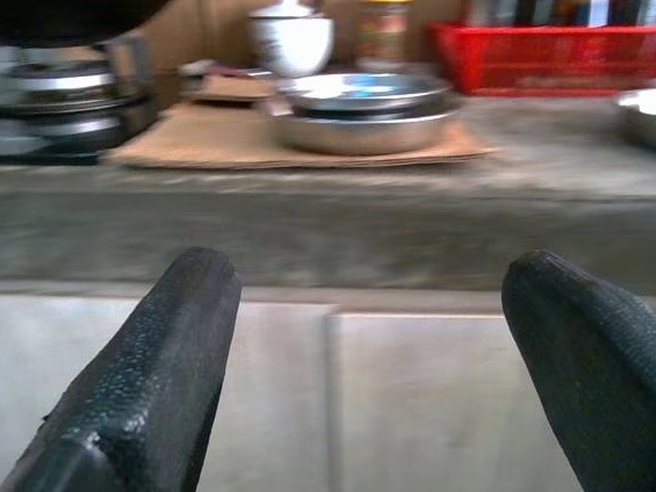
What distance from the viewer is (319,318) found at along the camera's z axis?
349mm

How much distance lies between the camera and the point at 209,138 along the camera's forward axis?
0.381m

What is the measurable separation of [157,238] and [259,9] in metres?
0.491

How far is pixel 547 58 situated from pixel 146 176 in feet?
1.597

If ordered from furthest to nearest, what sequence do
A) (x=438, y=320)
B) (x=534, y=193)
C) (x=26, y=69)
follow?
(x=26, y=69), (x=438, y=320), (x=534, y=193)

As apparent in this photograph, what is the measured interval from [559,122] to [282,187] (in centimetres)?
31.5

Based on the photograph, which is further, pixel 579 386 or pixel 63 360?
pixel 63 360

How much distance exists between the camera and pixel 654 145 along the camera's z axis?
37.0cm

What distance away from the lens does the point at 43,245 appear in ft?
1.094

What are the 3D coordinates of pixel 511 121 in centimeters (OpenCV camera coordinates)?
(18.5, -12.6, 46.9)

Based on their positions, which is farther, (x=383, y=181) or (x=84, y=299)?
(x=84, y=299)

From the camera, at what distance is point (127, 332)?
6.7cm

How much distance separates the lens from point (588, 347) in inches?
2.84

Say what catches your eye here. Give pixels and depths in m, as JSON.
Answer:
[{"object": "plates", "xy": [366, 114], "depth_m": 0.317}]

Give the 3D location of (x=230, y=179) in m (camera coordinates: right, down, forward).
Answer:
(-0.065, -0.045, 0.315)

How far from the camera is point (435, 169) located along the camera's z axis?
32.7 cm

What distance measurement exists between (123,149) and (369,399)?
0.270 meters

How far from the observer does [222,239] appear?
32.0 centimetres
